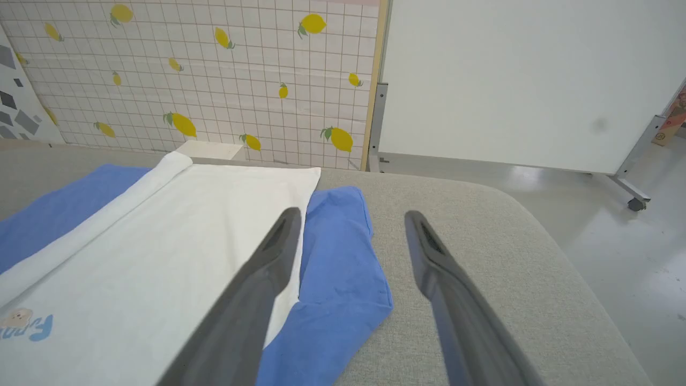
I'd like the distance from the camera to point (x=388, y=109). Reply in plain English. The depth is 1052 millimeters.
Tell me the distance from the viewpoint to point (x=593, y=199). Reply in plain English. That's 1131 millimeters.
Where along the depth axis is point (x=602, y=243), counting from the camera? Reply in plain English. The depth is 911 millimeters.
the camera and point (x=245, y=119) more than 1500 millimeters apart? nope
